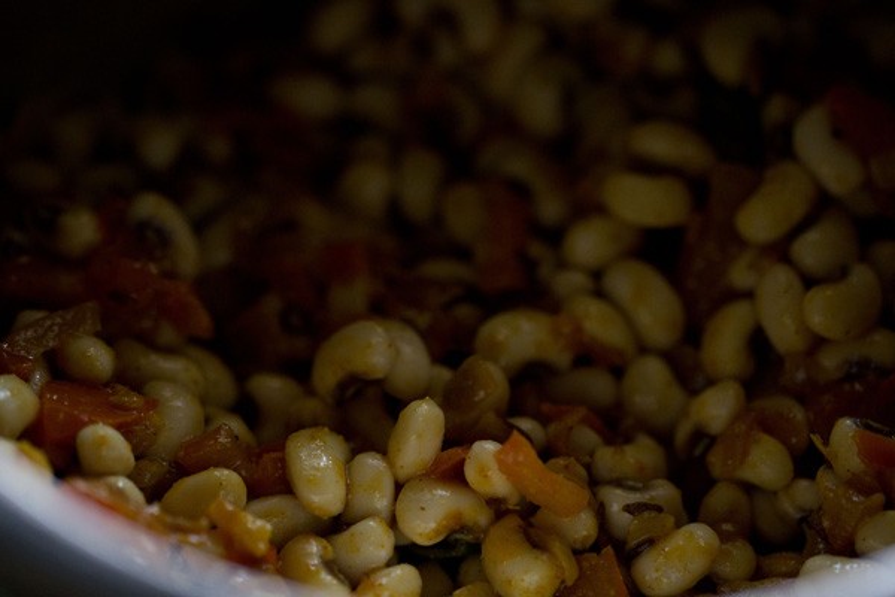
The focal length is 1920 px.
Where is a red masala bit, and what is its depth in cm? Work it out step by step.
Location: (713, 242)
Edges: (691, 324), (734, 166)
Span in the image = √((734 - 691)² + (324 - 166)²) = 164 px
Actual span ≈ 2.1 cm
Depth = focal length × actual span / span in the image = 1920 × 2.1 / 164 = 24.6 cm
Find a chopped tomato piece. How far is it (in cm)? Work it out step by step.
Location: (85, 412)
Edges: (35, 421), (154, 411)
Span in the image = √((154 - 35)² + (421 - 411)²) = 119 px
Actual span ≈ 1.3 cm
Depth = focal length × actual span / span in the image = 1920 × 1.3 / 119 = 21.0 cm
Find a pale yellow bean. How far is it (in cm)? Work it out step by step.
Location: (524, 341)
Edges: (476, 335), (570, 347)
Span in the image = √((570 - 476)² + (347 - 335)²) = 95 px
Actual span ≈ 1.2 cm
Depth = focal length × actual span / span in the image = 1920 × 1.2 / 95 = 24.3 cm
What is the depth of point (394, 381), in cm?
22.9
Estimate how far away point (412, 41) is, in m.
0.27
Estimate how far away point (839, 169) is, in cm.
23.3
